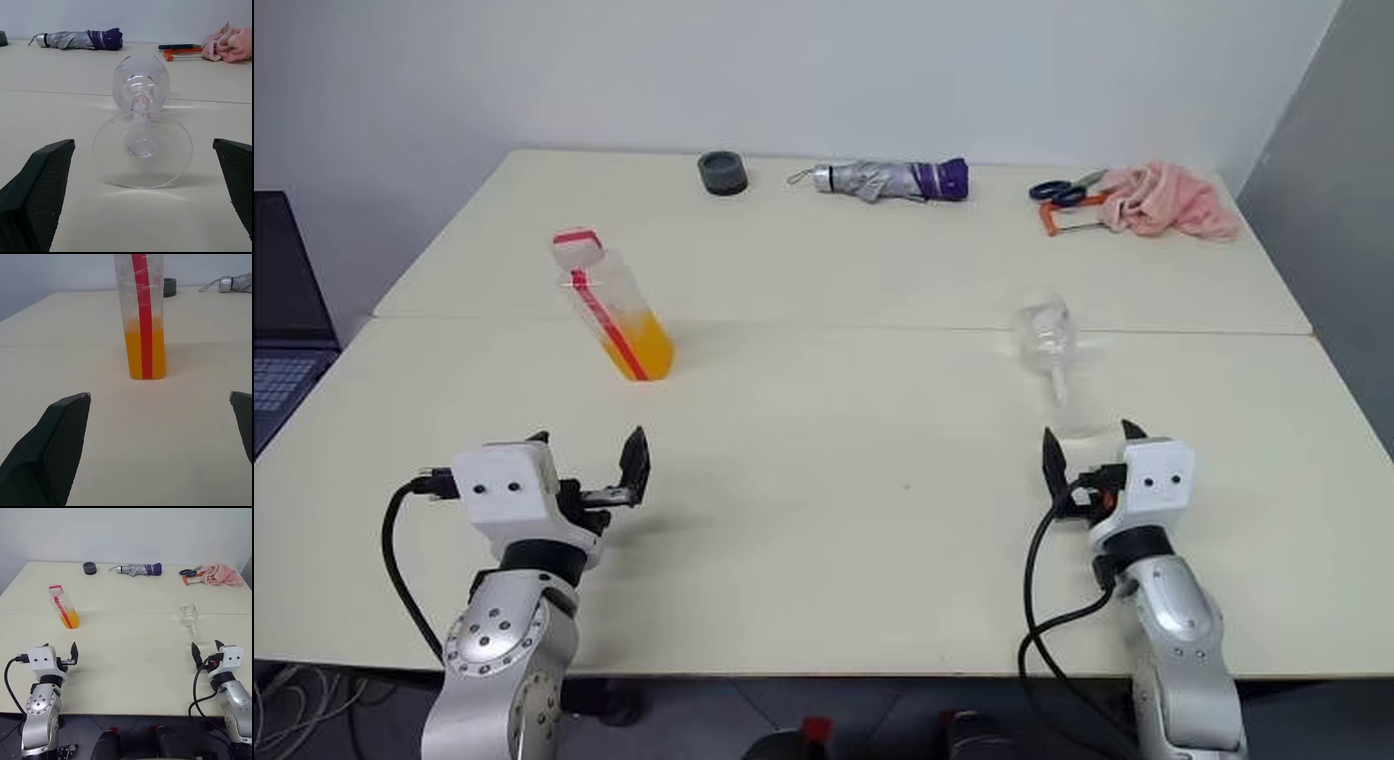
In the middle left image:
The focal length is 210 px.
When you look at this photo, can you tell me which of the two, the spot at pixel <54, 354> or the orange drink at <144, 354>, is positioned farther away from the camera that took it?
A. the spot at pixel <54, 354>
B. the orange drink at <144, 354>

A.

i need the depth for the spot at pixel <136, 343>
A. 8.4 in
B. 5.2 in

A.

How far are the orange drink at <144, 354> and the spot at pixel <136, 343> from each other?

0.6 in

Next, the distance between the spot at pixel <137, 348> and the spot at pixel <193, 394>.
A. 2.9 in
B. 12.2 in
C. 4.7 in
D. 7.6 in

A.

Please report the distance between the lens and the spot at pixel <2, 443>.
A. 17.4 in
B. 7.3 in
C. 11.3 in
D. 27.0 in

B.

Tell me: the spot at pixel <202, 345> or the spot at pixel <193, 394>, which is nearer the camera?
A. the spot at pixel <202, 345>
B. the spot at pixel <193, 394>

B.

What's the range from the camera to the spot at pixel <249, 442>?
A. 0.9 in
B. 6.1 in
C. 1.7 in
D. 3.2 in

D.

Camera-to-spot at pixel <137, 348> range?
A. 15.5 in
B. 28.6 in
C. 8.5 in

C.

